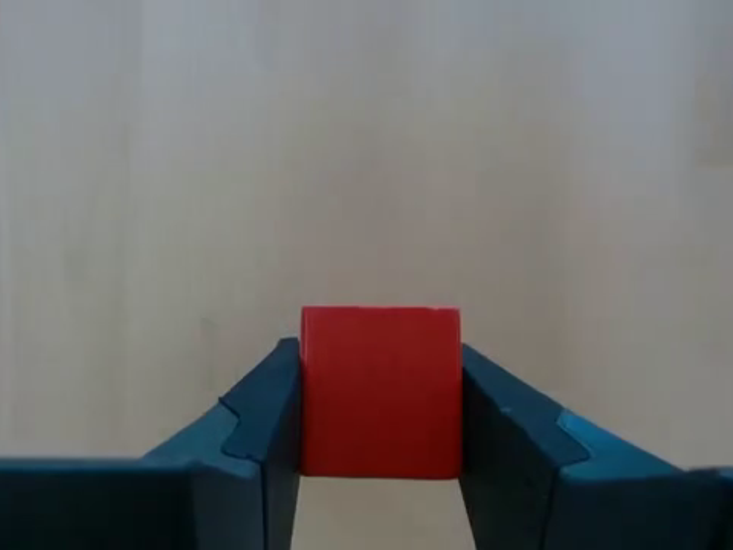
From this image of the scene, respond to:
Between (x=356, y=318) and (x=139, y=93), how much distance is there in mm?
124

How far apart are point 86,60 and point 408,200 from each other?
118 mm

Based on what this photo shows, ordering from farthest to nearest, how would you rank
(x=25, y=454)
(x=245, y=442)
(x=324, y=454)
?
(x=25, y=454) → (x=324, y=454) → (x=245, y=442)

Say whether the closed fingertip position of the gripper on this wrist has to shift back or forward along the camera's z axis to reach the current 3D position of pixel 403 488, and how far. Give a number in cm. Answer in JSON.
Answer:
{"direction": "forward", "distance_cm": 4.4}

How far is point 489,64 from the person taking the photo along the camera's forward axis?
17.6 centimetres

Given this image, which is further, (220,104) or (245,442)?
(220,104)

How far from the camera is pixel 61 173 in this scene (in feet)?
0.506

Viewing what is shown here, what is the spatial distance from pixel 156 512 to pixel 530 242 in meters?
0.154

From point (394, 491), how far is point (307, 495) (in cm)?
2.7

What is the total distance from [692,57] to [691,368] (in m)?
0.111

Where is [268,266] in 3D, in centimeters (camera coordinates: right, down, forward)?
(-3.2, -0.3, 15.8)

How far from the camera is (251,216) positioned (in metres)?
0.160

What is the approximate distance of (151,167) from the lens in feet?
0.518

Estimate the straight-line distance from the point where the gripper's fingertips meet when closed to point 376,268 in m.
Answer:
0.057

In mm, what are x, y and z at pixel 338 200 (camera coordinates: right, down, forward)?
(-10, -24, 164)

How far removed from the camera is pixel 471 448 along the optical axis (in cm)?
8.7

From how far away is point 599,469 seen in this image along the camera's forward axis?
0.192ft

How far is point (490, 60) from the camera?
17.6 cm

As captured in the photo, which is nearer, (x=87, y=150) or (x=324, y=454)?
(x=324, y=454)

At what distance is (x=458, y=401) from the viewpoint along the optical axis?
0.292 feet

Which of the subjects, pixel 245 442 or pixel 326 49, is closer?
pixel 245 442

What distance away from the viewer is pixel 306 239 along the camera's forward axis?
16.1 cm

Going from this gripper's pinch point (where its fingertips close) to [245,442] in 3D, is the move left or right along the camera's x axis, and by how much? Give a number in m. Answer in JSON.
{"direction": "left", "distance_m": 0.018}

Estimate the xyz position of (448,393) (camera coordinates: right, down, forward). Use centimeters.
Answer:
(1.4, 2.1, 8.7)

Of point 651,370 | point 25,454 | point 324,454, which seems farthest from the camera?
point 651,370

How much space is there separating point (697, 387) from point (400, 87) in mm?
141

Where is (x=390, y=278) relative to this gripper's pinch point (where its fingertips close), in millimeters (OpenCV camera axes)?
(5, -19, 52)
